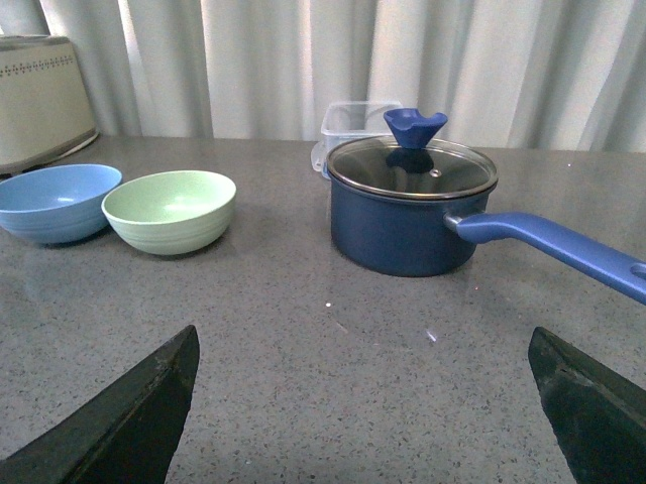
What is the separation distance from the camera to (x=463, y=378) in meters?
0.284

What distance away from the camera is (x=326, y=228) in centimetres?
47.5

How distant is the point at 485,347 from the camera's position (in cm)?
31.1

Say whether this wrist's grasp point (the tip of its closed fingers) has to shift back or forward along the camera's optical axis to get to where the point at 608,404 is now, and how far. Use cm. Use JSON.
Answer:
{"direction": "back", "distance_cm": 2.5}

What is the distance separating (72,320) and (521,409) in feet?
1.161

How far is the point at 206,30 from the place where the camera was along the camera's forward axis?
69.8 centimetres

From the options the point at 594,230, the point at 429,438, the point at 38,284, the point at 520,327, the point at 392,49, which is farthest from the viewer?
the point at 392,49

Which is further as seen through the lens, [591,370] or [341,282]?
[341,282]

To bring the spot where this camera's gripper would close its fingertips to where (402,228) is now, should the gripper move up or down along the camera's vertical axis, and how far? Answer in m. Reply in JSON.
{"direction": "up", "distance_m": 0.039}

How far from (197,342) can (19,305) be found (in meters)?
0.350

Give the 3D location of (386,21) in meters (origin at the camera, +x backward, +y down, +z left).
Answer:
(-0.660, -0.373, -0.104)

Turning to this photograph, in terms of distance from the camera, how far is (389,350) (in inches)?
12.07

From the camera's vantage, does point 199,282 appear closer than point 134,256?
Yes

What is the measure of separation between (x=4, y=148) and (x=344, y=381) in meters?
0.623

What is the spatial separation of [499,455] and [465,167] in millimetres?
259

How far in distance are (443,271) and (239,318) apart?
19.8 centimetres

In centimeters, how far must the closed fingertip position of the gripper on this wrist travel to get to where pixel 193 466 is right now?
18.6

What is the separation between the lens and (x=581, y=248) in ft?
0.835

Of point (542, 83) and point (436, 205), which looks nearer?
point (436, 205)

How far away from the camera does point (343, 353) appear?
304 mm

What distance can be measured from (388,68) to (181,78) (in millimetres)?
391

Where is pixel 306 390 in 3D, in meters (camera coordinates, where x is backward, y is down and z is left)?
(-0.275, 0.099, 0.012)

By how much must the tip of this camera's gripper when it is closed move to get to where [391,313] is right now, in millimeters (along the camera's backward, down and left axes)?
(-245, 34, -50)

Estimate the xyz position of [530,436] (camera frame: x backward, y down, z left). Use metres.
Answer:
(-0.245, 0.117, -0.128)

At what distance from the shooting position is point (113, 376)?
0.285m

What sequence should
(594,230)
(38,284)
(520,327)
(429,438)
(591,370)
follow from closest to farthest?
(591,370)
(429,438)
(520,327)
(38,284)
(594,230)

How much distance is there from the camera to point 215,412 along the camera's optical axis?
0.260 m
